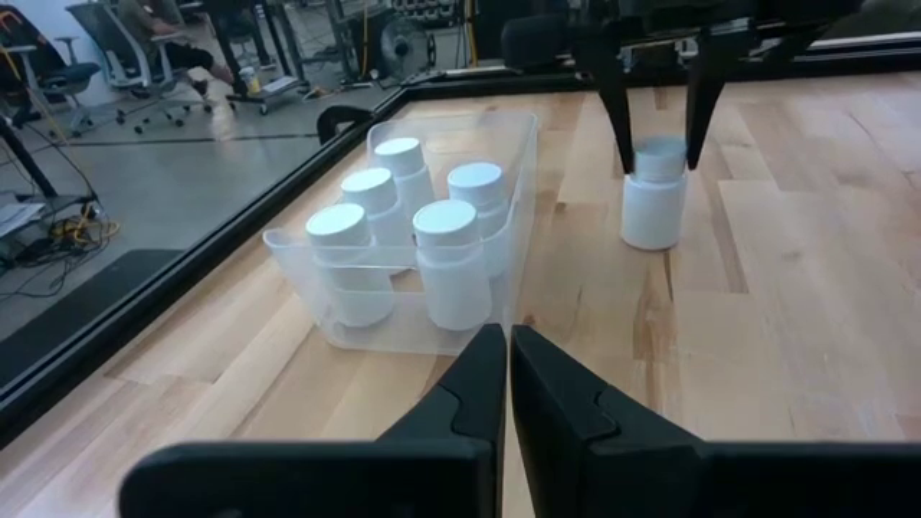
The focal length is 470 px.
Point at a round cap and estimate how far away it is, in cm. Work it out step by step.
Location: (369, 187)
Edges: (344, 198), (395, 185)
Span in the image = √((395 − 344)² + (198 − 185)²) = 53 px
Actual span ≈ 3.3 cm
Depth = focal length × actual span ÷ span in the image = 470 × 3.3 ÷ 53 = 29.3 cm
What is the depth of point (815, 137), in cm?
43.9
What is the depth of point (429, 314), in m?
0.26
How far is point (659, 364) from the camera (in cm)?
24.3
